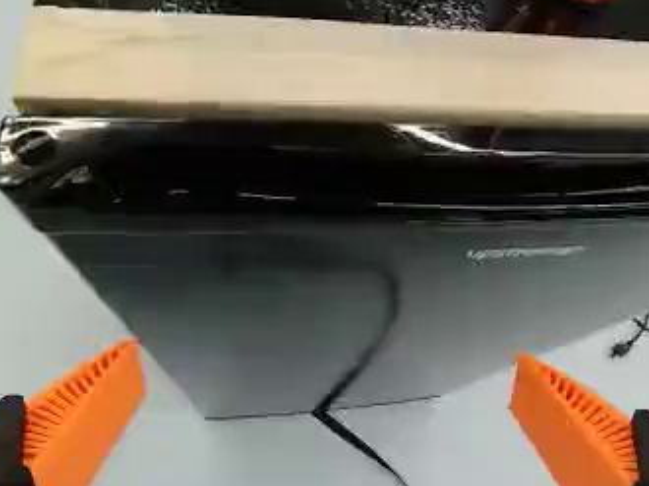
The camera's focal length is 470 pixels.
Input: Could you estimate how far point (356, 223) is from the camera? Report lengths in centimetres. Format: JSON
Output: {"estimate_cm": 21.9}
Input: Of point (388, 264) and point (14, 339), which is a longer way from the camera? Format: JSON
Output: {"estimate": "point (14, 339)"}
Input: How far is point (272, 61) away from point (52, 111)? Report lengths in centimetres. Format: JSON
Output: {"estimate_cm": 9.6}
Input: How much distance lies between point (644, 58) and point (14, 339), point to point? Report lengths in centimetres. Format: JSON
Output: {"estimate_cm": 102.1}
